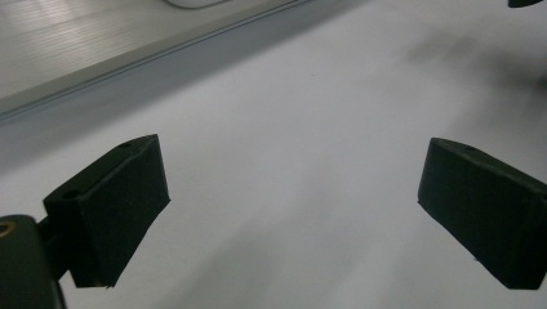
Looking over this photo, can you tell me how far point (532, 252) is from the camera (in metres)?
0.064

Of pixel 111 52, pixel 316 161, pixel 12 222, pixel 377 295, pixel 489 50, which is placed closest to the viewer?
pixel 12 222

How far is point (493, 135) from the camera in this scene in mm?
211

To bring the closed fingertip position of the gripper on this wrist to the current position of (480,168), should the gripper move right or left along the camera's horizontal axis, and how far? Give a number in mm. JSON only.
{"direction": "right", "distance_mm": 45}

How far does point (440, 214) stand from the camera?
0.087 metres

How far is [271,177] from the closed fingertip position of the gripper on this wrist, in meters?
0.058

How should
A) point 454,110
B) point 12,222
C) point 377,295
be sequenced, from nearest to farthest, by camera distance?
point 12,222 < point 377,295 < point 454,110

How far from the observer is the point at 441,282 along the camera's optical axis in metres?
0.138

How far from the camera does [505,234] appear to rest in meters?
0.068

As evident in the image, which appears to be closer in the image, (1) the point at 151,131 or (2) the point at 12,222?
(2) the point at 12,222

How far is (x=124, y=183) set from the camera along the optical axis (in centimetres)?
7.3

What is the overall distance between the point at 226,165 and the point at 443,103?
18.5cm

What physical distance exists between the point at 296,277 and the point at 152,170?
86 mm

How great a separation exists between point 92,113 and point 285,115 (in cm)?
13.0

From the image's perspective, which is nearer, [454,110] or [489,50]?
[454,110]

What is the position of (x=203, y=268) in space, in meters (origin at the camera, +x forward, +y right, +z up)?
(0.131, -0.033, -0.053)

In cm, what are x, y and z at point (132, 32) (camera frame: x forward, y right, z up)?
(21.8, -11.1, 9.6)

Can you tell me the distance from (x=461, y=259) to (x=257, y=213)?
11.1 centimetres

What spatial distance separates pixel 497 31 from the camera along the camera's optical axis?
32.4 cm

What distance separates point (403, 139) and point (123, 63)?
210 mm

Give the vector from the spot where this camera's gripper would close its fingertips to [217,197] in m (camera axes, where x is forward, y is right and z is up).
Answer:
(0.044, -0.041, -0.022)

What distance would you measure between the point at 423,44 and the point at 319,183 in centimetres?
22.0

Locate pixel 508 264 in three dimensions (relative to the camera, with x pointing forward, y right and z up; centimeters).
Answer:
(6.8, 5.7, -2.7)

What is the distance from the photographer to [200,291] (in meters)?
0.125

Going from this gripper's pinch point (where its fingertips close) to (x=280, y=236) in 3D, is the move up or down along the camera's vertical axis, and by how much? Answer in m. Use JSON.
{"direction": "down", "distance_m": 0.040}

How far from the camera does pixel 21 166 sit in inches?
6.09
